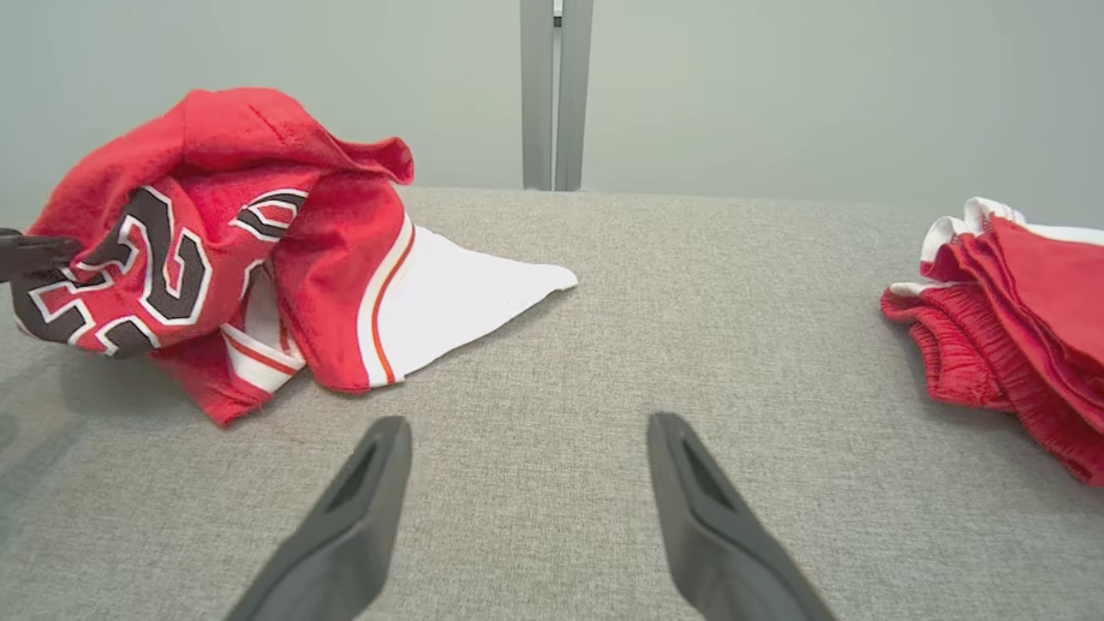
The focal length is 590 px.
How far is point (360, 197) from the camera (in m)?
0.28
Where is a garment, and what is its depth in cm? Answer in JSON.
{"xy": [258, 270], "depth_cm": 27.1}
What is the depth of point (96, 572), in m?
0.22
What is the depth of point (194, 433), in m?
0.26
